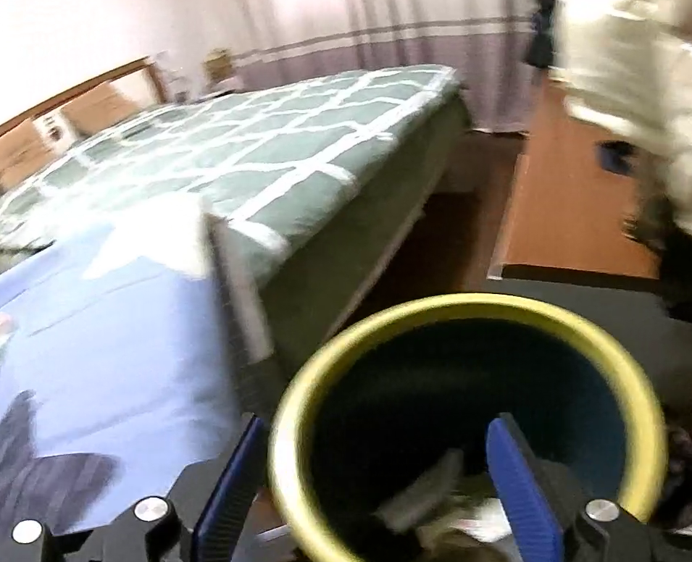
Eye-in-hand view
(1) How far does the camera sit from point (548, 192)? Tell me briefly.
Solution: About 72.6 centimetres from the camera.
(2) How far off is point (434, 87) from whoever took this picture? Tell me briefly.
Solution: Estimated at 168.1 centimetres.
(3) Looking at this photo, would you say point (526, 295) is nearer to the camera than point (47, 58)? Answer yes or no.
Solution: Yes
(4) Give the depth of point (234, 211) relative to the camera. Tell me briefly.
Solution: About 90.6 centimetres.
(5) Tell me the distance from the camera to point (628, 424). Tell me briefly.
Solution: Around 22.3 centimetres.
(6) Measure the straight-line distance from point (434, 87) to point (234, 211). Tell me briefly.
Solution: About 117.0 centimetres.
